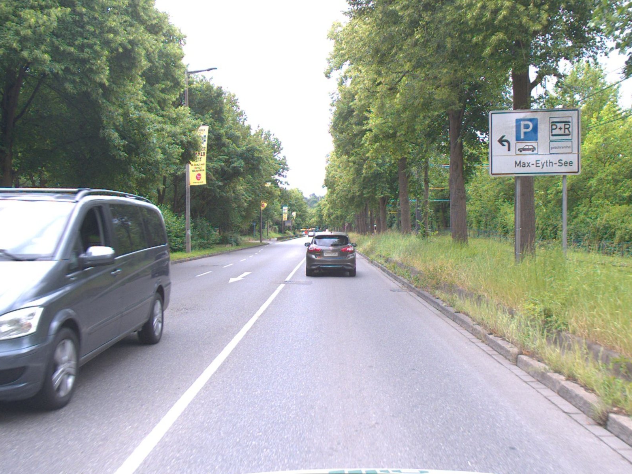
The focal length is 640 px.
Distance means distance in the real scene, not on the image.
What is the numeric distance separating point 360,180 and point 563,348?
154ft

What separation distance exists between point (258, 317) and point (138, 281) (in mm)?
4010

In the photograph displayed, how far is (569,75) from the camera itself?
1394cm

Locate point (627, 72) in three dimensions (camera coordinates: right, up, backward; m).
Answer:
(3.93, 1.98, -7.88)

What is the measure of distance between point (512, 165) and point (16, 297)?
31.4 ft

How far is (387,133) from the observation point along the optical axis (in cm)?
2949

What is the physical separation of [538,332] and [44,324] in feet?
17.3

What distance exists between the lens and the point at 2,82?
20591 mm

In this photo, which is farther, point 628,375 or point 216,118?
point 216,118

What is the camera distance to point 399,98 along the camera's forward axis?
28359mm

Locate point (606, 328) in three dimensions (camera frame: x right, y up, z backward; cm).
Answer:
(294, -89, -634)

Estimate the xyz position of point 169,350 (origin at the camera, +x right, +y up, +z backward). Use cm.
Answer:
(-187, -139, -827)

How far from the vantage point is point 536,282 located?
30.4 feet

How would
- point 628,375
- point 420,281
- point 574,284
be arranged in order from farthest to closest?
1. point 420,281
2. point 574,284
3. point 628,375

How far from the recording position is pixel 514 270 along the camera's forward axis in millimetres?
10796

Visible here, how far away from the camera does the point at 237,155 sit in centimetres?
4705

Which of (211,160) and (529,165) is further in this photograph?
(211,160)

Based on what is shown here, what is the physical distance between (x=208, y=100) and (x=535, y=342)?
4178cm

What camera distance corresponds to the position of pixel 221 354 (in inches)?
319

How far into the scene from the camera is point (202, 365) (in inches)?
292

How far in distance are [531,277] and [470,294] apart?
346 centimetres

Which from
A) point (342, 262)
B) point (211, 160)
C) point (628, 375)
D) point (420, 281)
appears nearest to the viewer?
point (628, 375)

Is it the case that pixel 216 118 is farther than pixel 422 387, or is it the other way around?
pixel 216 118
